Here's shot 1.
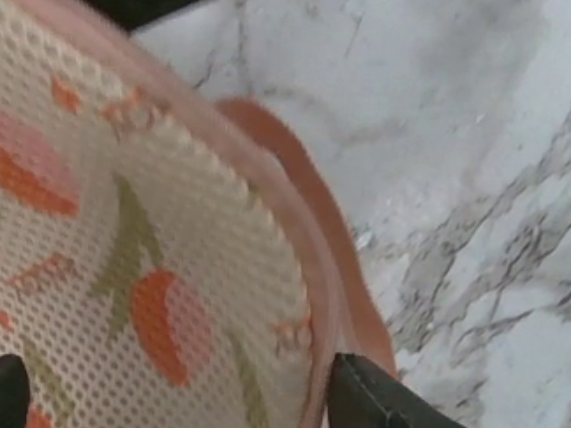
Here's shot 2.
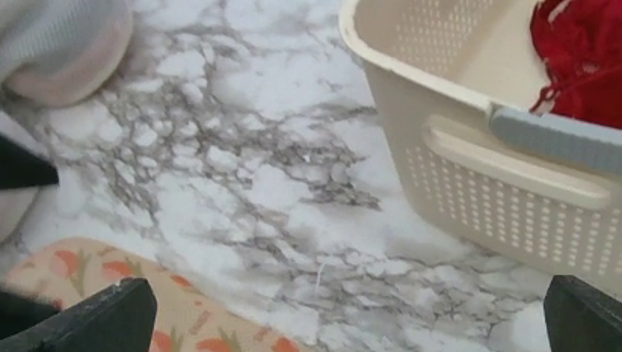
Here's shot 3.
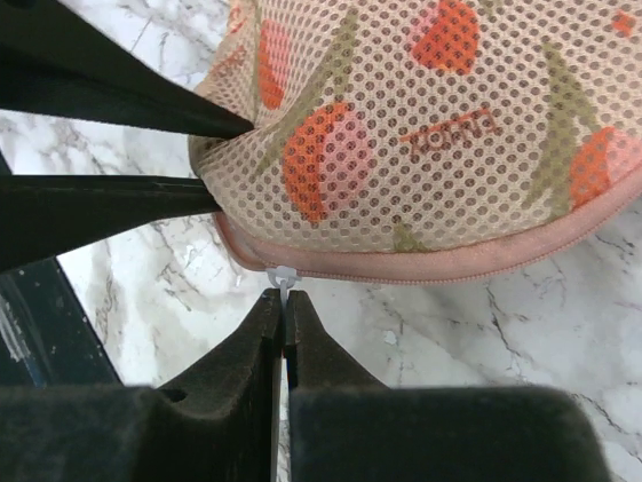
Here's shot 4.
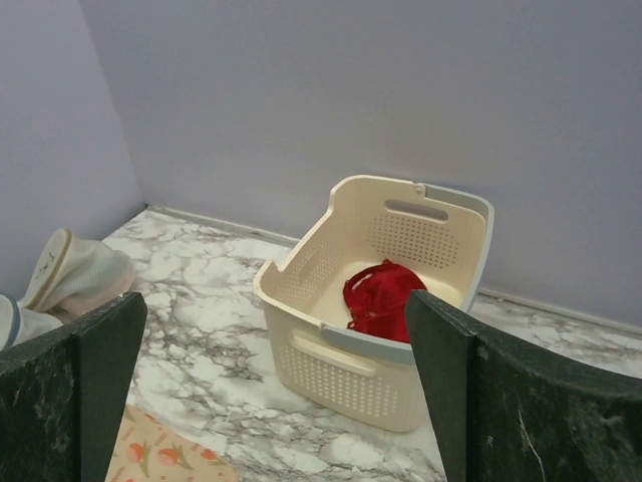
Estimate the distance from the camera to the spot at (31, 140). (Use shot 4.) ~0.833 m
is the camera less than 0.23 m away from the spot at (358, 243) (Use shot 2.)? no
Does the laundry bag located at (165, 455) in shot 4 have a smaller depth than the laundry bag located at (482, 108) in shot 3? no
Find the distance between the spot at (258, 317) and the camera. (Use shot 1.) ~0.146 m
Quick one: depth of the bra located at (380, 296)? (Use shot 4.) ~0.783 m
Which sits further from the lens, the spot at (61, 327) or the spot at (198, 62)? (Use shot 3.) the spot at (61, 327)
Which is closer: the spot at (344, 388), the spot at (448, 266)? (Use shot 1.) the spot at (344, 388)
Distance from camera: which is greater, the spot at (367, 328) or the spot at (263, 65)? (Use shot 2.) the spot at (263, 65)
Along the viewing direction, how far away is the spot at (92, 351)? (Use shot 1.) ~0.162 m
